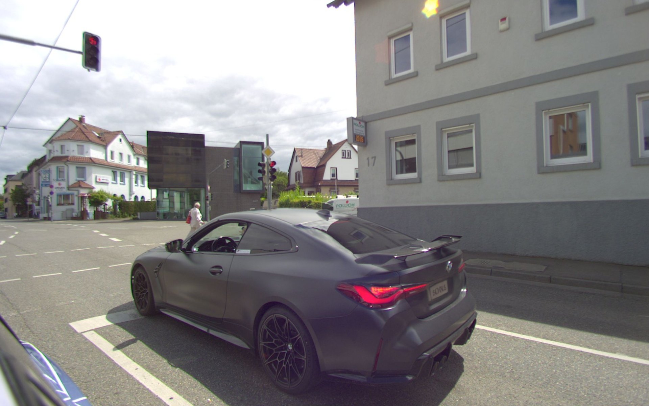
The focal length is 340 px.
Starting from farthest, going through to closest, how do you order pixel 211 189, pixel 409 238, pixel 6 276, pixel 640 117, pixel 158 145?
pixel 211 189
pixel 158 145
pixel 6 276
pixel 640 117
pixel 409 238

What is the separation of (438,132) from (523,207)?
9.62 feet

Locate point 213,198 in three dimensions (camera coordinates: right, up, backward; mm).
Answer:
(-12664, 403, -40466)

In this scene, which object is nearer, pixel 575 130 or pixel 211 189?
pixel 575 130

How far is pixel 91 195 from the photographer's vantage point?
44.6 m

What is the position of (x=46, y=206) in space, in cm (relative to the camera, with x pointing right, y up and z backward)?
(-3802, -57, -4697)

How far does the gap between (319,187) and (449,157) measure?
116 ft

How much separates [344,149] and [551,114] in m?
39.5

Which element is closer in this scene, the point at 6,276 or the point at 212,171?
the point at 6,276

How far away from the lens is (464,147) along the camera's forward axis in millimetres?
13180

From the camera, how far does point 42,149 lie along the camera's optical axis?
4674cm

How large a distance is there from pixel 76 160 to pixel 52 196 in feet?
22.0

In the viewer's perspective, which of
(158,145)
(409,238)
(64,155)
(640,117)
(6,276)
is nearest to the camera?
(409,238)

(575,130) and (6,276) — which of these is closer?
(6,276)

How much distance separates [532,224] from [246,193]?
36.4 metres

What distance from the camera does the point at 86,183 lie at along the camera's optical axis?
147ft

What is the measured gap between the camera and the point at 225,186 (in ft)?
135

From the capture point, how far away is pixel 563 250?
762cm

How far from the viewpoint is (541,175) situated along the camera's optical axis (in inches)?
312

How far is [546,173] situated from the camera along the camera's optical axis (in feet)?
25.6

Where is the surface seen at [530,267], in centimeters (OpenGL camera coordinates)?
(447, -134, -713)

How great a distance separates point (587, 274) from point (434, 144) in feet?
15.3

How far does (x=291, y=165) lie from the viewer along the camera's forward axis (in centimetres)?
5178
